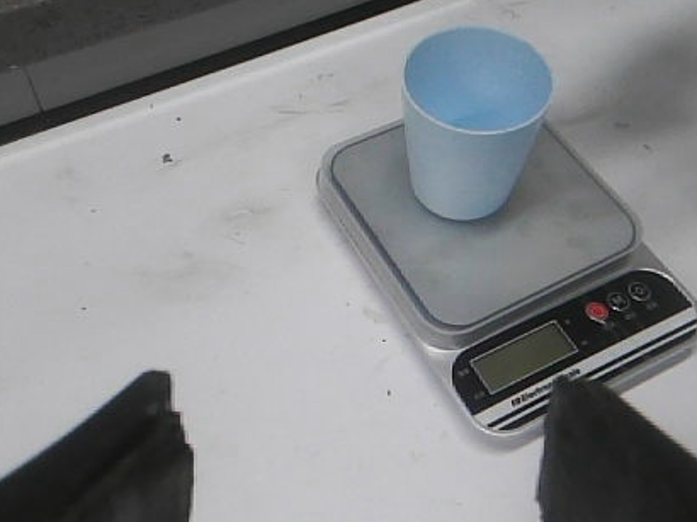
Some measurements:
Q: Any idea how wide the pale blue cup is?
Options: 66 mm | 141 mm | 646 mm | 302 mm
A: 66 mm
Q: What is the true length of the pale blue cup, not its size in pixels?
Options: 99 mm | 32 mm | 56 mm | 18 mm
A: 99 mm
